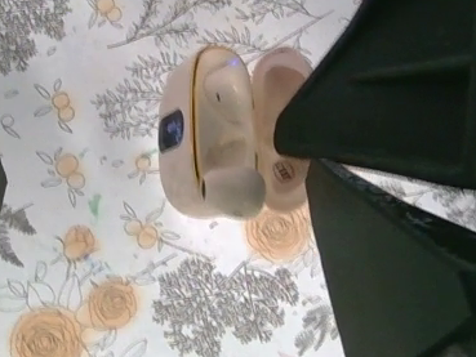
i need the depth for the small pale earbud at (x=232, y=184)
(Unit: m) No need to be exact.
0.16 m.
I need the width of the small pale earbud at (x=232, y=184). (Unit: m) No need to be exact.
0.02 m.
